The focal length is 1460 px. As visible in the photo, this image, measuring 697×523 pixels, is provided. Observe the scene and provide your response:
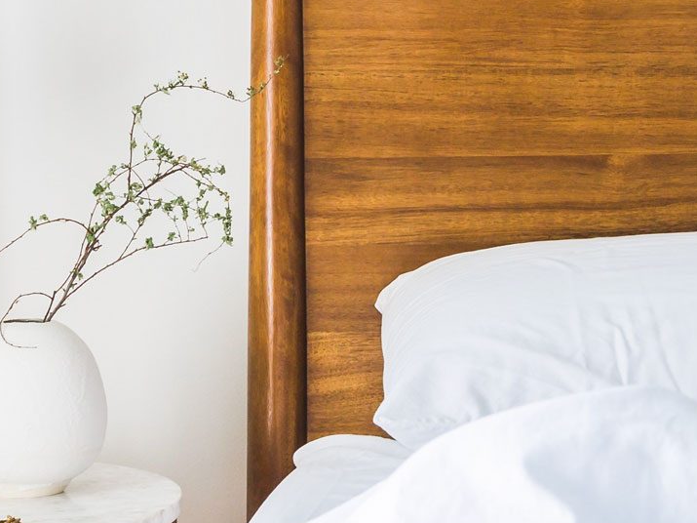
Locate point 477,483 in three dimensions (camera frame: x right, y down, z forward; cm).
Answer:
(7, 11, 75)

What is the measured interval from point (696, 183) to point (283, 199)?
17.6 inches

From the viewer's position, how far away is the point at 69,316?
1712mm

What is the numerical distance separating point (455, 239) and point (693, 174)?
0.27 metres

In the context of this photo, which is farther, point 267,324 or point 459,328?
point 267,324

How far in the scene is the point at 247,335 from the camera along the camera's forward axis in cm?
169

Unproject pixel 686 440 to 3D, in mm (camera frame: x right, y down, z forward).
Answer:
(172, 91, 738)

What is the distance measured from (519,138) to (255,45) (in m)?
0.30

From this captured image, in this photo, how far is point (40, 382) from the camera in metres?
1.35

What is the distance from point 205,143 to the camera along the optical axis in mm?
1692

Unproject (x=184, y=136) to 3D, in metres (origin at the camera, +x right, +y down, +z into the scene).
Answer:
(-0.19, -0.14, 1.70)

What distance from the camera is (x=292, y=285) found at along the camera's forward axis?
1.59 metres

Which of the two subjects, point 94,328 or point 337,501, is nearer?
point 337,501

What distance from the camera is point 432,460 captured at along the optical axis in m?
0.77

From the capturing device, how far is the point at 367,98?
62.6 inches

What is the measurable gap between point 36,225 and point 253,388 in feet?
0.95

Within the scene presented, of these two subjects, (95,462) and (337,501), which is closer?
(337,501)

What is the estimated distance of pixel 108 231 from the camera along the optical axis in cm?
169

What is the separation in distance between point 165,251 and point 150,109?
16 centimetres

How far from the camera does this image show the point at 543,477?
74 cm

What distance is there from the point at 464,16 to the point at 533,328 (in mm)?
445
